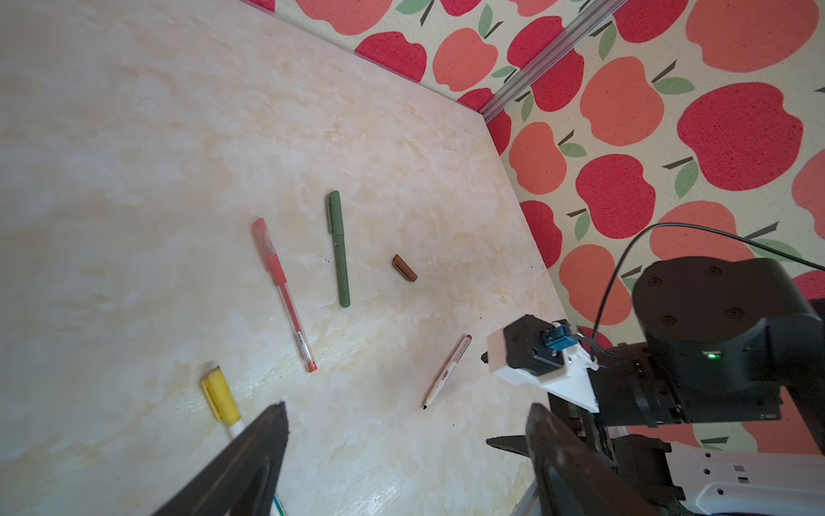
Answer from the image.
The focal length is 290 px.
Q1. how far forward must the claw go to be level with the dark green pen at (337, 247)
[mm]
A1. 243mm

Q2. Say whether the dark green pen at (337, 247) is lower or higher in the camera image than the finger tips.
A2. higher

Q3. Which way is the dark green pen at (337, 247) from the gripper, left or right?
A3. left

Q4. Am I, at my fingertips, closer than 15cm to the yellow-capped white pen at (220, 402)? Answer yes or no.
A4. no

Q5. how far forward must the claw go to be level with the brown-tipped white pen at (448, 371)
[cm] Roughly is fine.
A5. 21cm

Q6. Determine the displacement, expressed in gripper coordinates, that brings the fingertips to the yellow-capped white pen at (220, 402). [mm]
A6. 142mm left / 107mm down / 85mm forward

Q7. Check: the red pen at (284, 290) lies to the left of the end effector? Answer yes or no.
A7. yes

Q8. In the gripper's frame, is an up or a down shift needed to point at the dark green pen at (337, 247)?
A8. down

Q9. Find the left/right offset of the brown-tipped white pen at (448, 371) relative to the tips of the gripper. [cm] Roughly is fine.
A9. 5cm right

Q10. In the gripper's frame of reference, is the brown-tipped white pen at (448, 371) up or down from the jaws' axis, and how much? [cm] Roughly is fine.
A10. 21cm down

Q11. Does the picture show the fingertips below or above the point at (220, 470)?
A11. above

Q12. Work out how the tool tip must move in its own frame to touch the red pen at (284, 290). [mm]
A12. 121mm left / 71mm down / 175mm forward

